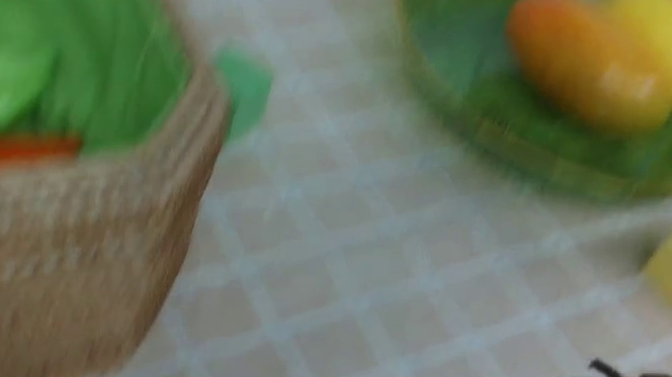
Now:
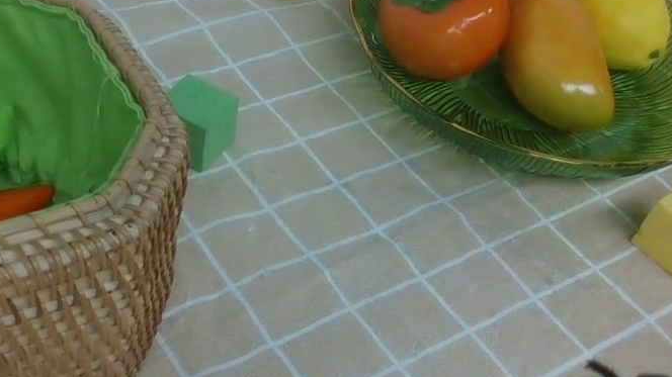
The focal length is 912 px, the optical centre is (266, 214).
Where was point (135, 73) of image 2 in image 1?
[185, 29]
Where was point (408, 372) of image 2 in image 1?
[404, 375]
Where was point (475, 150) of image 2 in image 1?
[498, 155]
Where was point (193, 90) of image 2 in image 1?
[233, 58]
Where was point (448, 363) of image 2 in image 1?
[449, 365]
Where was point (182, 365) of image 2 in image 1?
[185, 341]
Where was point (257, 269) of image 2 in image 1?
[272, 247]
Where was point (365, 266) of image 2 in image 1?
[379, 258]
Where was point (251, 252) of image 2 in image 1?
[268, 229]
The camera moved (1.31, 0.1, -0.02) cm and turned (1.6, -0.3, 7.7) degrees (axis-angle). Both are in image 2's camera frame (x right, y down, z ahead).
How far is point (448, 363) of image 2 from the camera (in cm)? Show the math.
In image 1: (449, 365)
Lens distortion: small
With the camera's turn undone = (449, 365) rotated by (-1.6, 0.3, -7.7) degrees = (475, 365)
Shift in x = 475 - 448 = 27 px
Pixels from centre = 475 - 266 = 209 px
Depth = (focal length * move right - pixels from centre * move ahead) / shift = (912 * 1.31 - 209 * (-0.02)) / 27 = (1194.72 - (-4.18)) / 27 = 1198.9 / 27 = 44.4 cm
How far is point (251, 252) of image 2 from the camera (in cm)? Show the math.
In image 1: (268, 229)
Lens distortion: small
With the camera's turn undone = (268, 229) rotated by (-1.6, 0.3, -7.7) degrees = (276, 254)
Shift in x = 276 - 251 = 25 px
Pixels from centre = 276 - 266 = 10 px
Depth = (focal length * move right - pixels from centre * move ahead) / shift = (912 * 1.31 - 10 * (-0.02)) / 25 = (1194.72 - (-0.2)) / 25 = 1194.92 / 25 = 47.8 cm
